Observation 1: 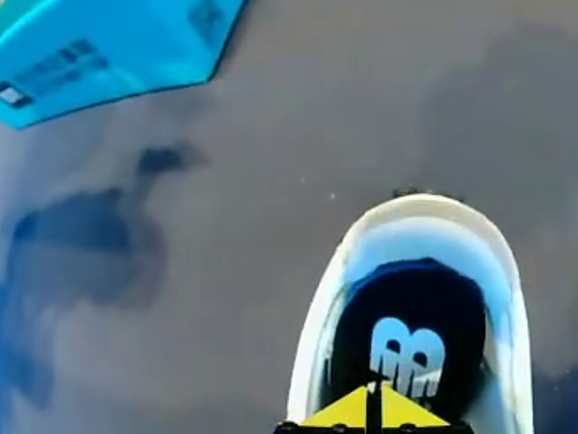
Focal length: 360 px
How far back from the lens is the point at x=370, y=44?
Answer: 24.4 cm
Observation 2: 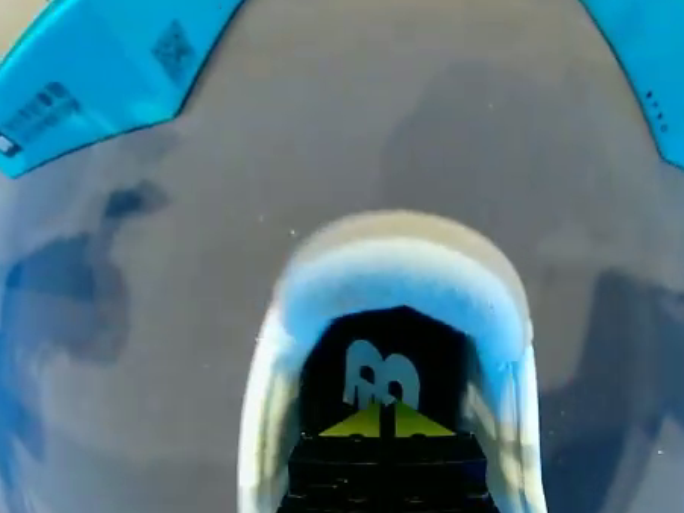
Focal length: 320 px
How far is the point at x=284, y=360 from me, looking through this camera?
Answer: 7.4 cm
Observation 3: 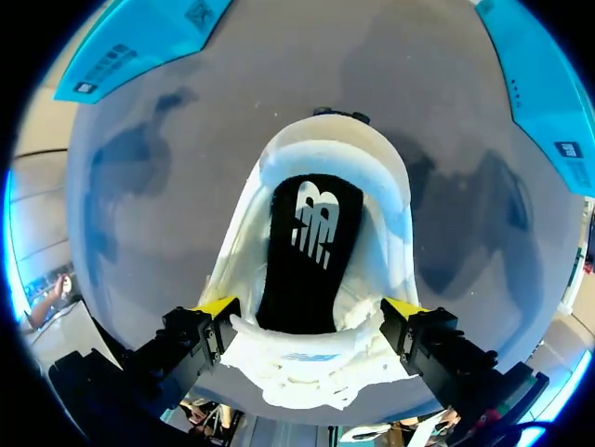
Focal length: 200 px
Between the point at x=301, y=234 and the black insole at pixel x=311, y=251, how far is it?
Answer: 1.4 cm
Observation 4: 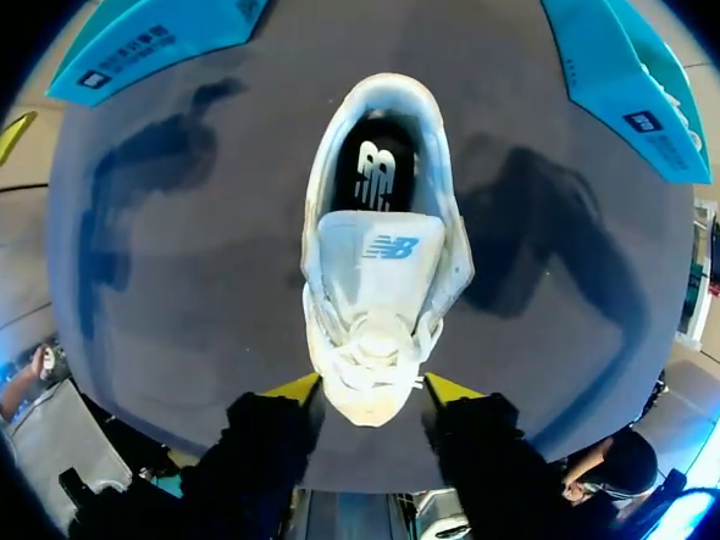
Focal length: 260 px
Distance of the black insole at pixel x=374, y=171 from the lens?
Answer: 18.5 cm
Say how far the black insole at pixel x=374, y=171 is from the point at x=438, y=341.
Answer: 18.3 cm
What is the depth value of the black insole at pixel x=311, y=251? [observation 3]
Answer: 13.3 cm
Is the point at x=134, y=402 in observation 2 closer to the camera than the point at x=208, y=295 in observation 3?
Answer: No
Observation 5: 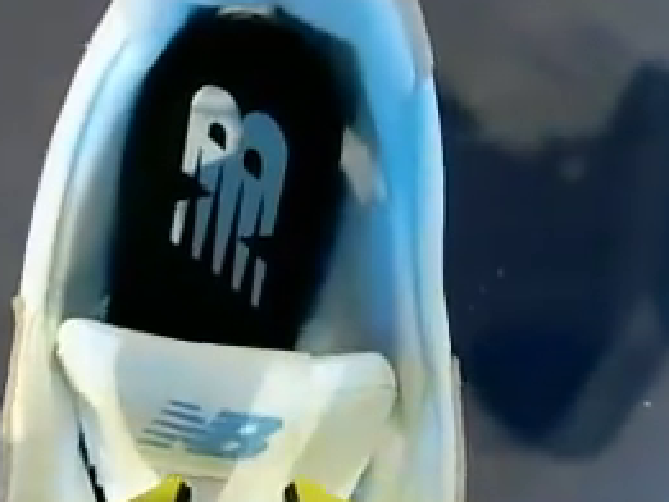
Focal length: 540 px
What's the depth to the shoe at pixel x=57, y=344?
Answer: 9.7 cm
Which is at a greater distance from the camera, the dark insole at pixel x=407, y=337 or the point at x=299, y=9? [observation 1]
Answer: The point at x=299, y=9
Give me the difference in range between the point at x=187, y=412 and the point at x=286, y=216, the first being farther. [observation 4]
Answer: 5.1 cm
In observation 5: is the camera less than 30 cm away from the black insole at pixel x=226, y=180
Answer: Yes
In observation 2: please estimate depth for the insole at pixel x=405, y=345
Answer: 10.3 cm
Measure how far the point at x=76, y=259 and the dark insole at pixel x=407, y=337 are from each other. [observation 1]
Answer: 29.1 cm
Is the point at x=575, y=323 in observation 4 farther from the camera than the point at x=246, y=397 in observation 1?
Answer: Yes
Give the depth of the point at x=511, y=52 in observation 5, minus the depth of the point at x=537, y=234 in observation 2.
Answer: 3.6 cm
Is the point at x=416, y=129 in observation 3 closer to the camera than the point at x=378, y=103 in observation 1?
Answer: Yes
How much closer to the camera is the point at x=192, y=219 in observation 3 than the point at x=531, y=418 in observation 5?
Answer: 4.2 cm
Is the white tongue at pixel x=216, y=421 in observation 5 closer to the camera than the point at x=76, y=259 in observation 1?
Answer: Yes
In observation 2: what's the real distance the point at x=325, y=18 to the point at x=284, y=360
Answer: 28.3 cm
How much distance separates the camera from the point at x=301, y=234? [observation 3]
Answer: 13.0 cm
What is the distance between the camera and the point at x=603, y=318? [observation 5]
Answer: 22.0 cm
